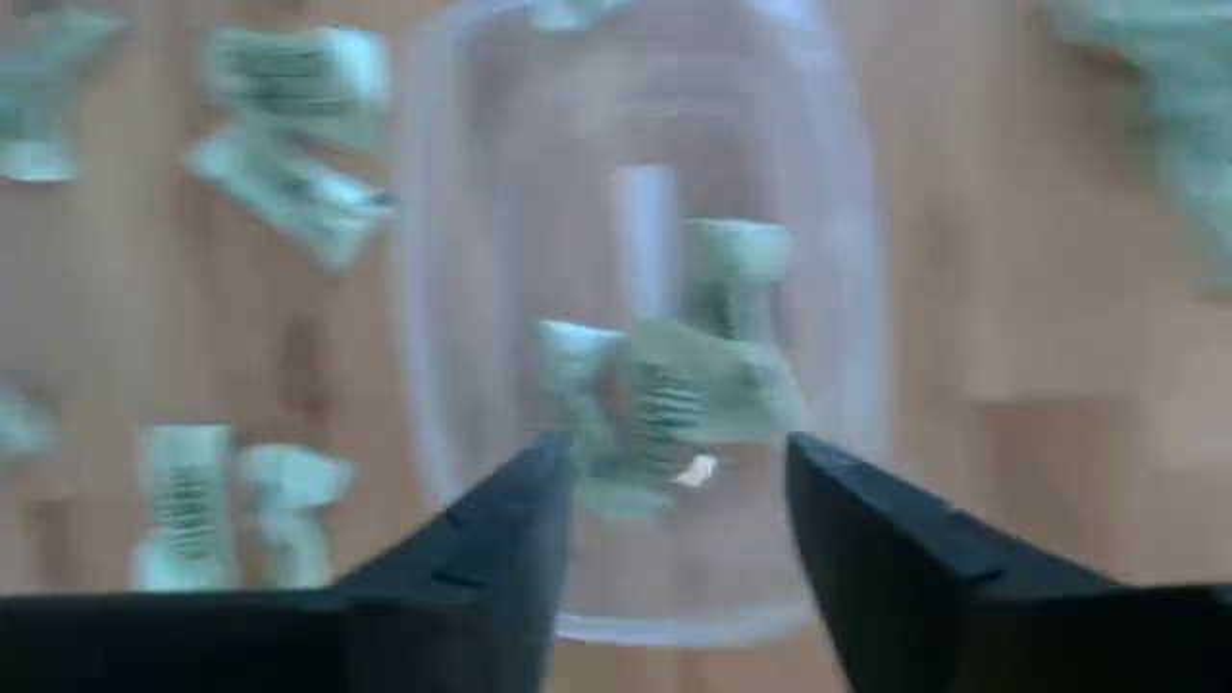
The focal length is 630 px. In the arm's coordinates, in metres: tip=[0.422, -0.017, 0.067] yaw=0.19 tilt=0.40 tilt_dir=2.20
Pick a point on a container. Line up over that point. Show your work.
Container: pixel (695, 89)
Where the gripper would land: (706, 420)
Offset right in the picture ~ -0.003 m
Offset up in the picture ~ 0.090 m
Picture right, in the arm's axes = (cos(yaw), sin(yaw)) = (cos(0.19), sin(0.19)) = (0.982, 0.189)
Picture up, in the arm's axes = (-sin(yaw), cos(yaw)) = (-0.189, 0.982)
Move = offset right * picture right + offset up * picture up = -0.003 * (0.982, 0.189) + 0.090 * (-0.189, 0.982) = (-0.020, 0.088) m
Target = tip + move = (0.422, -0.017) + (-0.020, 0.088) = (0.402, 0.071) m
Distance to move = sqrt((-0.020)**2 + 0.088**2) = 0.090 m
Lined up before the move (within 0.02 m)? 0.090 >= 0.02, so no
